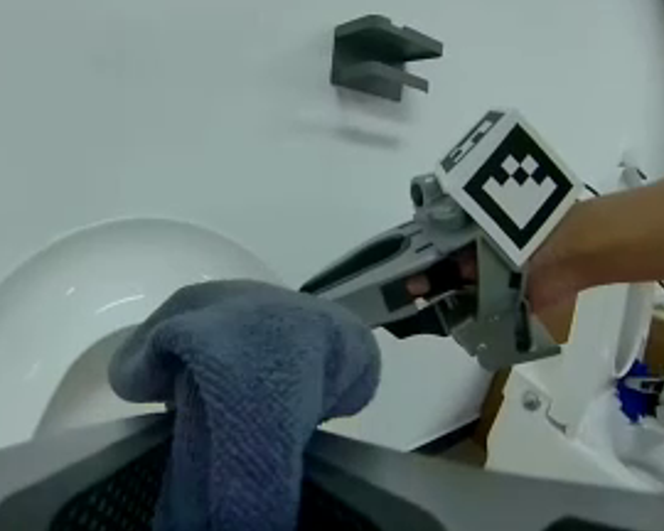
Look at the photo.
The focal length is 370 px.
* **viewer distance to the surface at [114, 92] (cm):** 38
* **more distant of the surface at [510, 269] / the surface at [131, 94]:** surface at [131, 94]
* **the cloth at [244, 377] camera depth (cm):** 8
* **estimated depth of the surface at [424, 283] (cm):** 26
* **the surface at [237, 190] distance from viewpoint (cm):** 54
